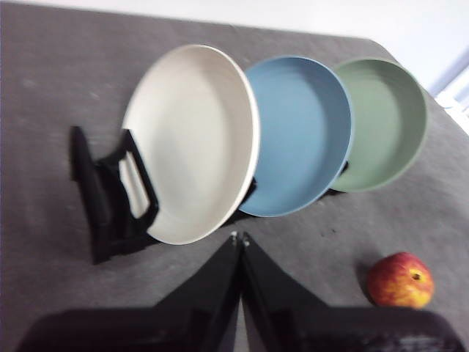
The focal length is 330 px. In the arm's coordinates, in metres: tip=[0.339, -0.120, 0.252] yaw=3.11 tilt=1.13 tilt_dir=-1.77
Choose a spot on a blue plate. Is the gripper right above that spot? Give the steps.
Blue plate: pixel (305, 110)
Going straight down, the gripper lands: below the image
Error right in the image: about 0.120 m
Error up in the image: about 0.267 m
Image right, in the arm's axes = (cos(yaw), sin(yaw)) = (cos(3.11), sin(3.11)) = (-1.000, 0.032)
Image up, in the arm's axes = (-sin(yaw), cos(yaw)) = (-0.032, -1.000)
Move = error right * image right + error up * image up = 0.120 * (-1.000, 0.032) + 0.267 * (-0.032, -1.000) = (-0.129, -0.263) m
Goal = tip + move = (0.339, -0.120) + (-0.129, -0.263) = (0.210, -0.383) m
Distance to move = sqrt((-0.129)^2 + (-0.263)^2) = 0.293 m
Lined up (within 0.02 m)? 0.293 >= 0.02, so no
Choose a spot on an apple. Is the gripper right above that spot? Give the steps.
Apple: pixel (399, 280)
Going straight down, the gripper lands: below the image
Error right in the image: about 0.268 m
Error up in the image: about 0.109 m
Image right, in the arm's axes = (cos(yaw), sin(yaw)) = (cos(3.11), sin(3.11)) = (-1.000, 0.032)
Image up, in the arm's axes = (-sin(yaw), cos(yaw)) = (-0.032, -1.000)
Move = error right * image right + error up * image up = 0.268 * (-1.000, 0.032) + 0.109 * (-0.032, -1.000) = (-0.271, -0.100) m
Goal = tip + move = (0.339, -0.120) + (-0.271, -0.100) = (0.068, -0.220) m
Distance to move = sqrt((-0.271)^2 + (-0.100)^2) = 0.289 m
Lined up (within 0.02 m)? 0.289 >= 0.02, so no
